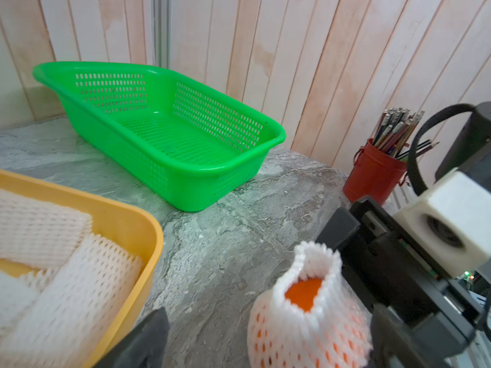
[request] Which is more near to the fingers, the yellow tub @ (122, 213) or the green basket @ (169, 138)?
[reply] the yellow tub
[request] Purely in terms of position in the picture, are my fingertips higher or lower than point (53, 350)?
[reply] higher
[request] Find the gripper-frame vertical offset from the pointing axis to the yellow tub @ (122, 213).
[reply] down 3.1 cm
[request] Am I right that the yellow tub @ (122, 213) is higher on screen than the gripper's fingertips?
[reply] yes
